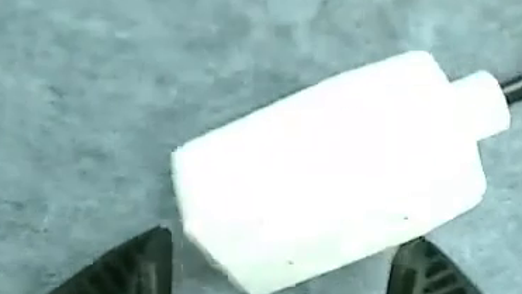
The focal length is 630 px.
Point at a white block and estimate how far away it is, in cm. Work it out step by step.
Location: (332, 173)
Endpoints: (313, 87), (379, 250)
Size in pixels = √((379 − 313)² + (250 − 87)²) = 176 px
Real size ≈ 3.2 cm
Distance from the camera = focal length × real size ÷ size in pixels = 630 × 3.2 ÷ 176 = 11.5 cm
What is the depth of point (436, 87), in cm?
10.5
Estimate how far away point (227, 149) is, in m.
0.11
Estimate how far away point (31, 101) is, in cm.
11.9
